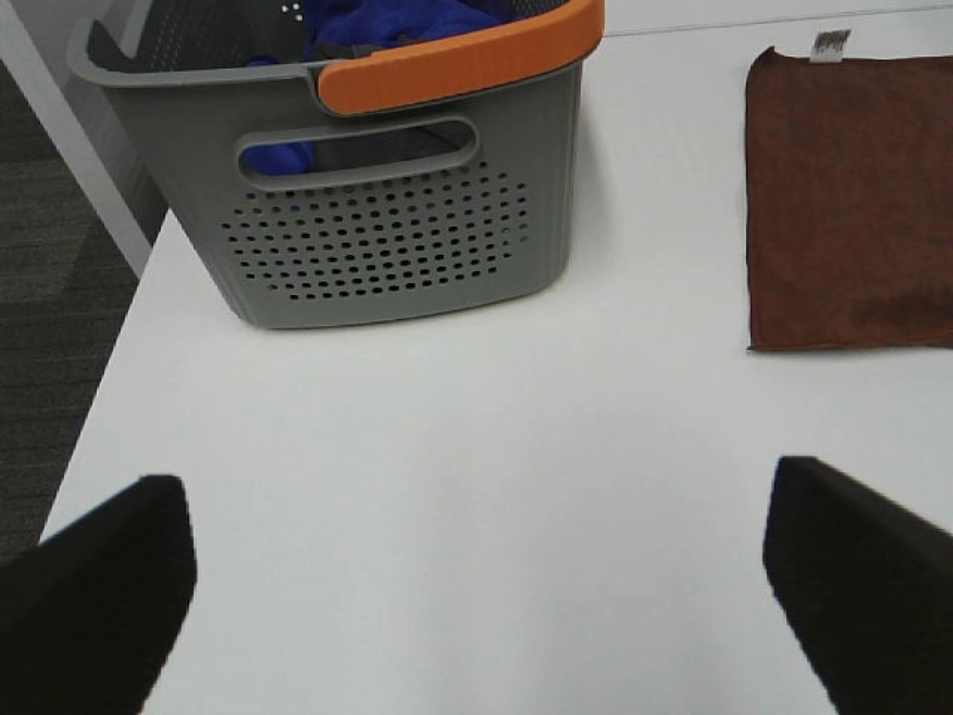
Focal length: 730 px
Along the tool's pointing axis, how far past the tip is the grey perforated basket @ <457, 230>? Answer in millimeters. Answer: about 310 mm
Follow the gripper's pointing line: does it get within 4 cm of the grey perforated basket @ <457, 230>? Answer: yep
